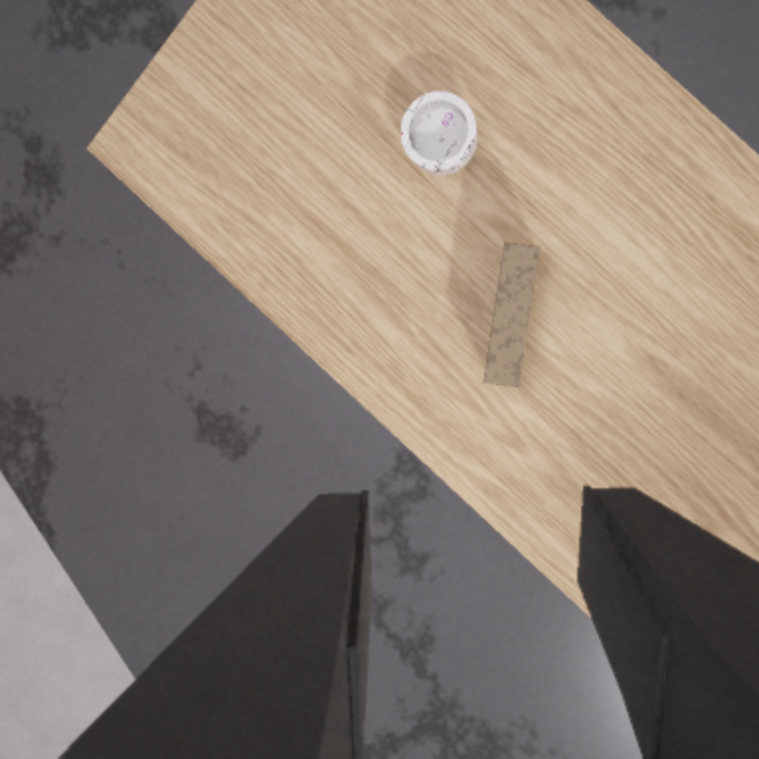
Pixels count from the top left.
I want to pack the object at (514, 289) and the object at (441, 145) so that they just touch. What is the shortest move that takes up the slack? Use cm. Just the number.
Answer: 5.2
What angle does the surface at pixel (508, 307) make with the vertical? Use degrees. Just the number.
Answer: 90
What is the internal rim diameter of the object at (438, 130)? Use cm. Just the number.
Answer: 3.3
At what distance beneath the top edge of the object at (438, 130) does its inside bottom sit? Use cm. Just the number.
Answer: 1.8
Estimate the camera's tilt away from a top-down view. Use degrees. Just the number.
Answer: 13
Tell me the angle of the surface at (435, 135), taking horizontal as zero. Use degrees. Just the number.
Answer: 0
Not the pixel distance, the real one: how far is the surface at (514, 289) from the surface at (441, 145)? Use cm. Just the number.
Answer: 10.3
